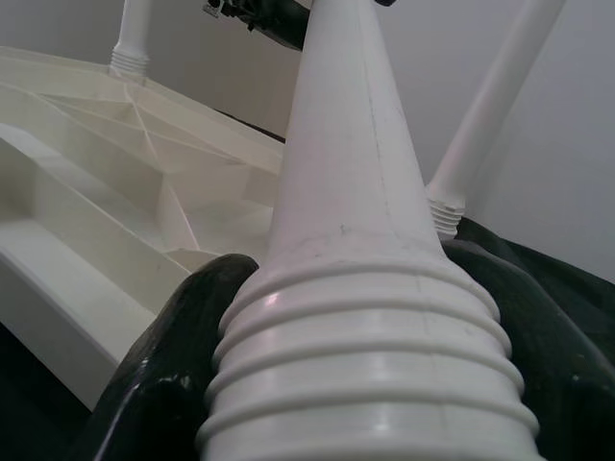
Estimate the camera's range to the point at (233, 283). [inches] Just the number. 2.8
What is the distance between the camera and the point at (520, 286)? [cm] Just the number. 6.8
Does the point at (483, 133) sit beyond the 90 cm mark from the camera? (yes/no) no
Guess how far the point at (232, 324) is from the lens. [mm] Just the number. 64
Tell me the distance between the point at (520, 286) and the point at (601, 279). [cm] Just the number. 59.9
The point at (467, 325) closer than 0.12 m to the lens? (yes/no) yes
